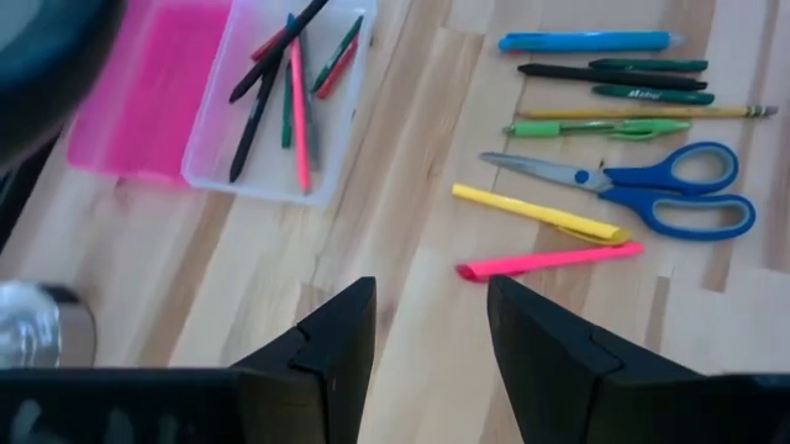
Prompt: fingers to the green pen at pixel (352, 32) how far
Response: 33.8 cm

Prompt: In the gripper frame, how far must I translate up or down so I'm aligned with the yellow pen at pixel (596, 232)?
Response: down 5.1 cm

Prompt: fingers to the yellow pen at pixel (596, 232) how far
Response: 23.6 cm

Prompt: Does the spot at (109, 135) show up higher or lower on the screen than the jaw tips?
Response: higher

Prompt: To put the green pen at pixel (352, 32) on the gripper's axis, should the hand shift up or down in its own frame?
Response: up

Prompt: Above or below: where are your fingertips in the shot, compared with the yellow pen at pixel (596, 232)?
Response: below

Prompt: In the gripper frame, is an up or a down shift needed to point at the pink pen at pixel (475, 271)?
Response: down

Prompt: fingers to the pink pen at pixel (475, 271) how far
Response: 20.5 cm

